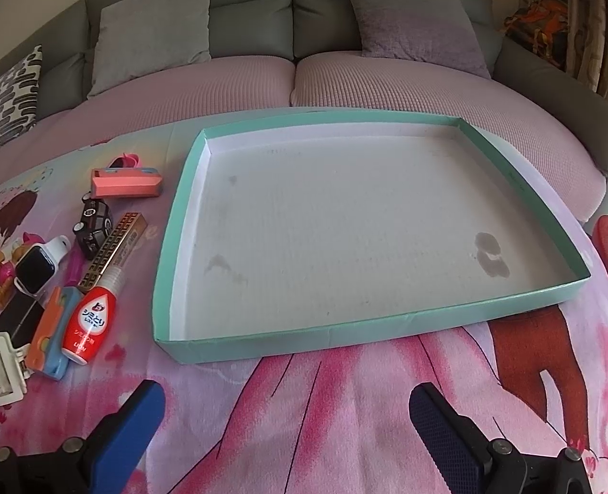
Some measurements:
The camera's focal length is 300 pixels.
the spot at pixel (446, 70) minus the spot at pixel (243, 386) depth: 483 millimeters
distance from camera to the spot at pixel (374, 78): 487 millimeters
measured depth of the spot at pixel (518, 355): 140 millimeters
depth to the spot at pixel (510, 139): 428 millimeters
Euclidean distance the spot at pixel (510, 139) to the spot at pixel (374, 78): 276 millimeters
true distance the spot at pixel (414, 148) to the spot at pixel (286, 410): 273 millimeters
